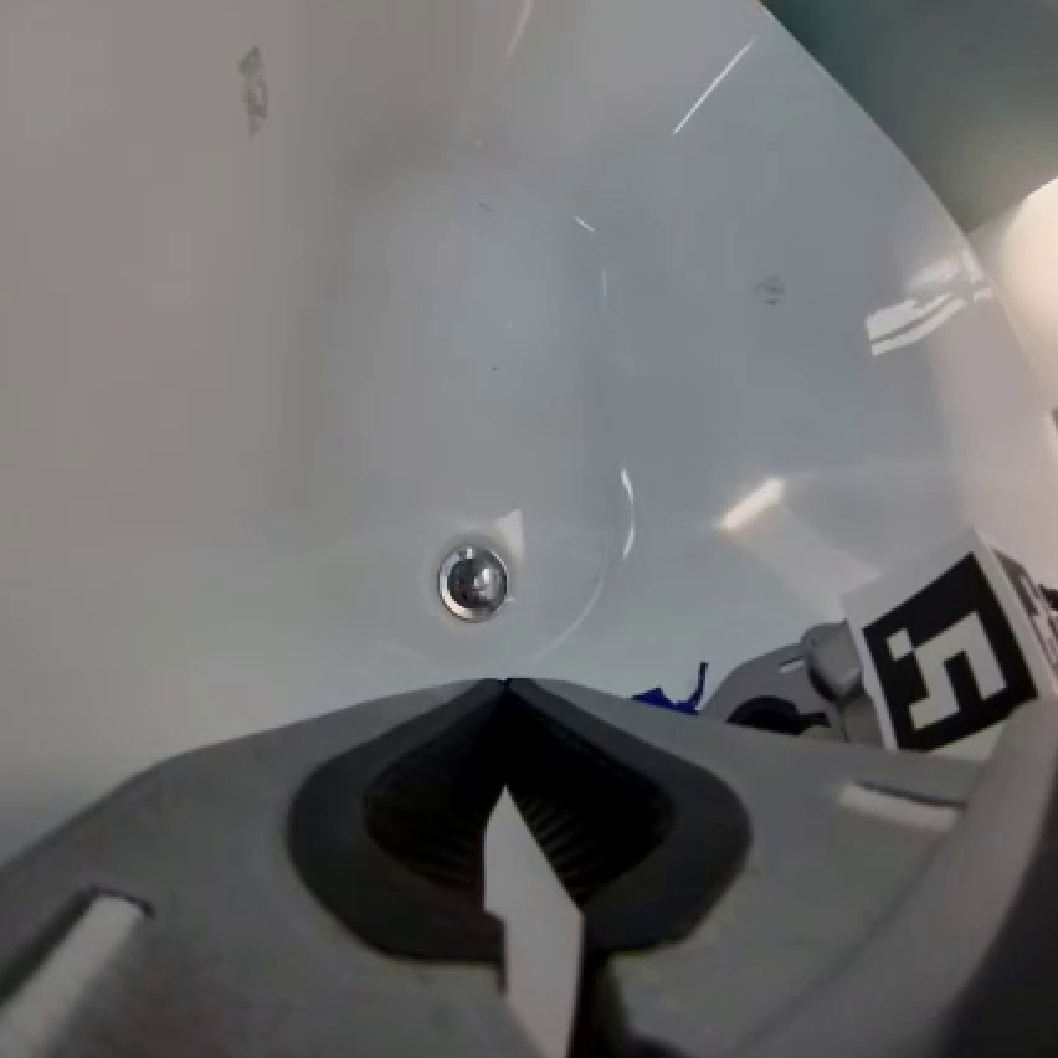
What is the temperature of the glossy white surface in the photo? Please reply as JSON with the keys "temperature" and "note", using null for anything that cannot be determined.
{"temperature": null, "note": "The temperature of the surface cannot be determined from the photo."}
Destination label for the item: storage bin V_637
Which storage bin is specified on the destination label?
Storage bin V_637.
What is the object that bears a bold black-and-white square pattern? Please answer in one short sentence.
It is a cube-shaped visual marker.
Could a parallel gripper set to 140 millimeters close around the drain at (475, 582)?
Yes.
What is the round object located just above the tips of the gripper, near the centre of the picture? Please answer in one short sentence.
It is a shiny metal drain.
